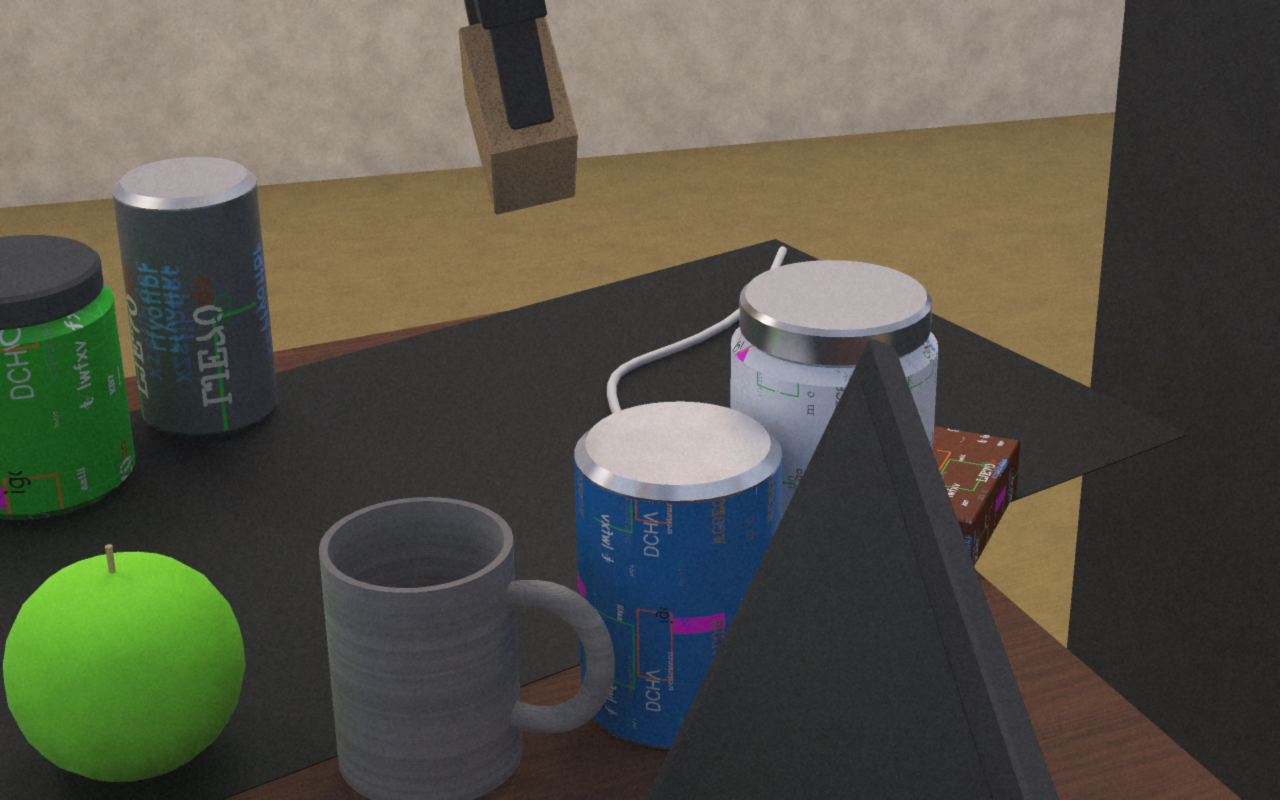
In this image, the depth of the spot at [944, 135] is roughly 393.4 centimeters.
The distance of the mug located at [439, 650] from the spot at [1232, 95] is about 65.4 centimeters.
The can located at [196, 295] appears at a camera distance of 94.4 centimeters.
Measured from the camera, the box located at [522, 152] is 75.9 centimeters away.
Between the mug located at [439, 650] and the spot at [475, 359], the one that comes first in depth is the mug located at [439, 650].
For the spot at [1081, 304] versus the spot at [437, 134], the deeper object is the spot at [437, 134].
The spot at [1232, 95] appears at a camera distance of 114.1 centimeters.
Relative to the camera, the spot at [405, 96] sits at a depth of 371.6 centimeters.
